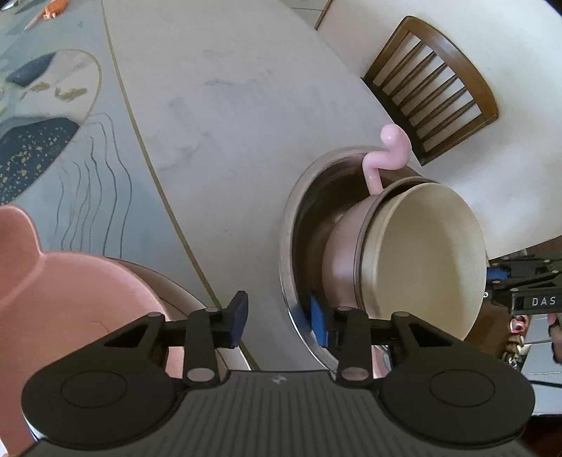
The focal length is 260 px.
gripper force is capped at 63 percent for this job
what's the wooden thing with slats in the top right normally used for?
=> it's normally used for sitting on.
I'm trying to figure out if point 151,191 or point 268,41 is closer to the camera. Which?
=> Point 151,191.
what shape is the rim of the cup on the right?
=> round, like a circle
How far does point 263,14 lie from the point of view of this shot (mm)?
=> 315 mm.
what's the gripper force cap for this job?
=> 63 percent
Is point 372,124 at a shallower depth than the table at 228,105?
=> No.
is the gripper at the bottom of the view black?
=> yes, the gripper is black.
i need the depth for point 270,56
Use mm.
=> 282 mm.
